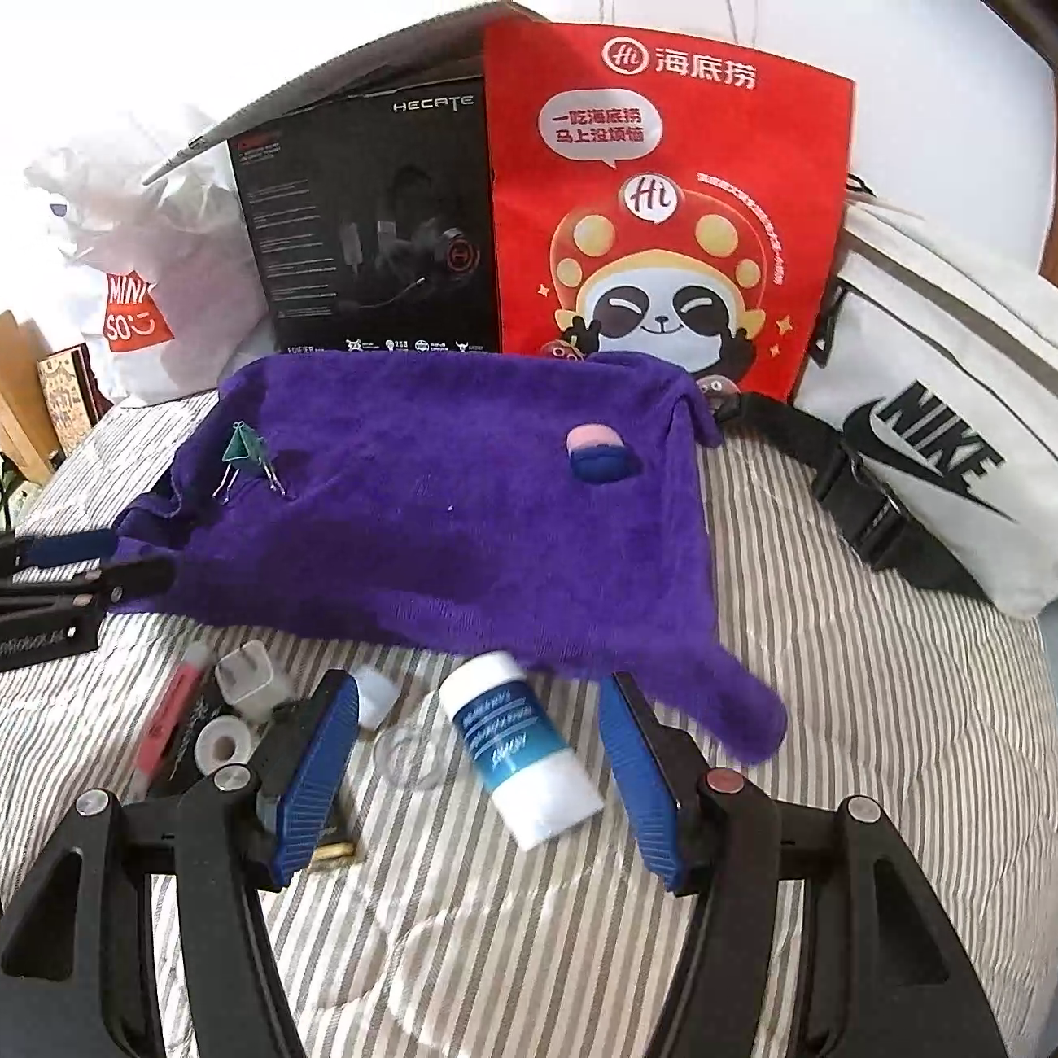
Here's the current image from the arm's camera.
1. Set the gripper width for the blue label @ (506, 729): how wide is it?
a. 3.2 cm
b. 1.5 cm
a
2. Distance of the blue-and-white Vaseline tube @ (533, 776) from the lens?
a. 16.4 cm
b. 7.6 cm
a
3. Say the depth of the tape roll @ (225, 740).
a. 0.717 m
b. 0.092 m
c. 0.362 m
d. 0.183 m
d
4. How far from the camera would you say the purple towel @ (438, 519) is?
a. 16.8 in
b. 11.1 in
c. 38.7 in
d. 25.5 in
b
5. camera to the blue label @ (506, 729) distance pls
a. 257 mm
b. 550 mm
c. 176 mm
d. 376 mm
c
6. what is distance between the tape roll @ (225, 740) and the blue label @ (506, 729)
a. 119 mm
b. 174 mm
a
